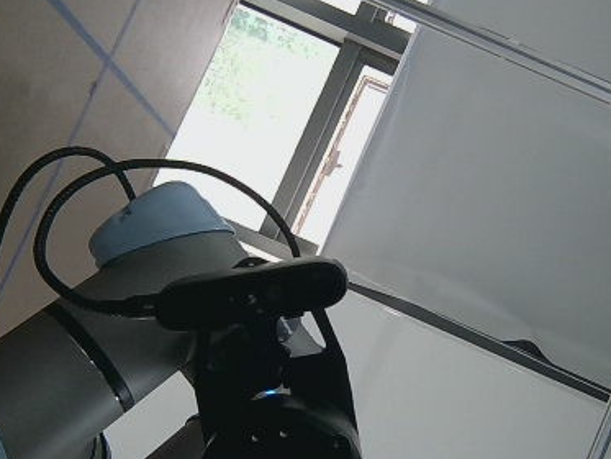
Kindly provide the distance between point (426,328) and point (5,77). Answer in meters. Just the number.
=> 1.95
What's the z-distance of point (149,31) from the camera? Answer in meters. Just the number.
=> 1.07
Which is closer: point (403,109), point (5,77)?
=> point (5,77)
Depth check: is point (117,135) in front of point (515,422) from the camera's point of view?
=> yes
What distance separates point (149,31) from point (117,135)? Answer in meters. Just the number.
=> 0.15
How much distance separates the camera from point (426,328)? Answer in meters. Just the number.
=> 2.53
